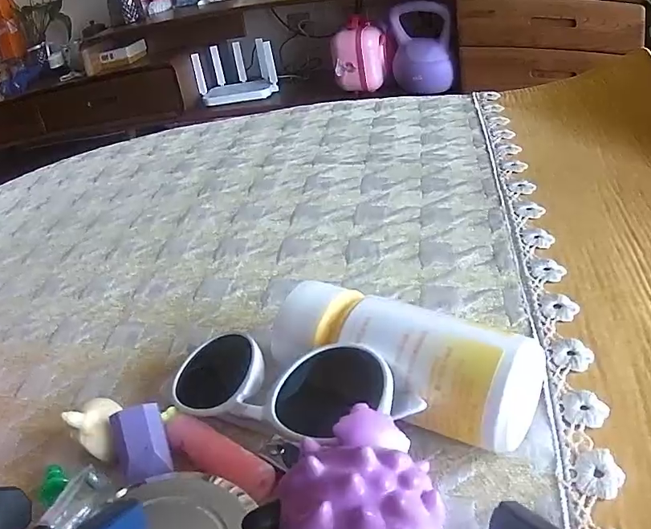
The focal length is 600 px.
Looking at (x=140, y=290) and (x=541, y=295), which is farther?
(x=140, y=290)

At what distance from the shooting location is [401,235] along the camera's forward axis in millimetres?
365

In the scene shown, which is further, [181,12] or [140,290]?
[181,12]

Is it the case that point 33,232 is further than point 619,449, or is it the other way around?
point 33,232

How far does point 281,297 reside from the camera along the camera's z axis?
0.328m

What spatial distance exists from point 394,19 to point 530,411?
5.085 ft

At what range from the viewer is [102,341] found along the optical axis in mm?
320

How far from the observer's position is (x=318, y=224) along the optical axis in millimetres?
391

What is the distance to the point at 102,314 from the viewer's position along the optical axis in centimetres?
34.3

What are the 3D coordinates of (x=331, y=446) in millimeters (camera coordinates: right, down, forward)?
(2, 56, 178)

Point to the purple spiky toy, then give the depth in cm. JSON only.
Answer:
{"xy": [359, 503], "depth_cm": 15.6}

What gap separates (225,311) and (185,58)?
163.9 centimetres

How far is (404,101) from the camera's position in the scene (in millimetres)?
584

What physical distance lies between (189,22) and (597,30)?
1170 millimetres

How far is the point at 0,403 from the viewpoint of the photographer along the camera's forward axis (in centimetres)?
28.6

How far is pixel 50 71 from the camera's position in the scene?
6.583 ft

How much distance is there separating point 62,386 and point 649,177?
1.366 feet

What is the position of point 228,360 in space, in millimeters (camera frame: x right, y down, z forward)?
(-41, 40, 246)
